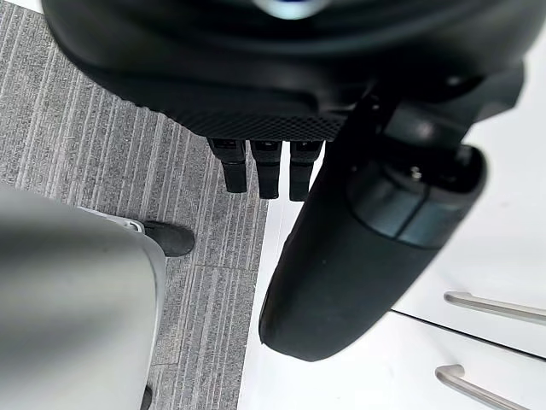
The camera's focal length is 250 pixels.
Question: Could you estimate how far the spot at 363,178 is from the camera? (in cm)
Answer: 4.5

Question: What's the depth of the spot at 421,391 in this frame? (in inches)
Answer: 9.1

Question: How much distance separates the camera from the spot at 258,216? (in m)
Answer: 0.635

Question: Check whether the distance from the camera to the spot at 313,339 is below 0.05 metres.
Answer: Nope

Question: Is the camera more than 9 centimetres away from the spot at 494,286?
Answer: Yep

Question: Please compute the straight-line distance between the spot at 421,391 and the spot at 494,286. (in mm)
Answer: 117

